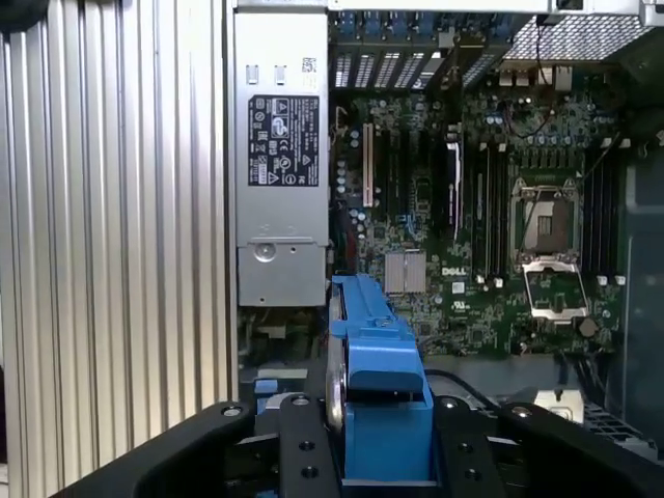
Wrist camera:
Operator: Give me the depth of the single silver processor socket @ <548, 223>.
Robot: 44.3 centimetres
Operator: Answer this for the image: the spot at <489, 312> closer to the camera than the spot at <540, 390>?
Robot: No
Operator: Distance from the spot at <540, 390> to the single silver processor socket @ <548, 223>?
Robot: 17.9 centimetres
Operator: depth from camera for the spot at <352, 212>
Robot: 42.9 centimetres
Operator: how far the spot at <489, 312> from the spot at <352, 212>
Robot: 18.6 centimetres
